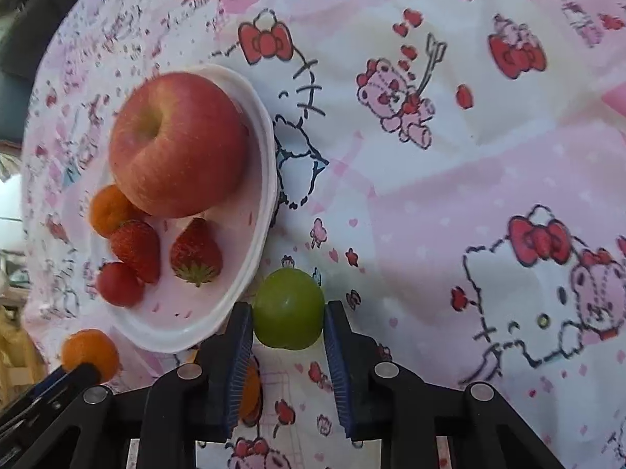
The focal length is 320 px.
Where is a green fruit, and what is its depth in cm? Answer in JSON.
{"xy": [287, 305], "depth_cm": 12.4}
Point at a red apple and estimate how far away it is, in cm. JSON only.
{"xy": [178, 137], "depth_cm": 13.9}
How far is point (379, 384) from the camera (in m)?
0.072
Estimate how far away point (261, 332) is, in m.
0.125
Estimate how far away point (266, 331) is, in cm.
12.5
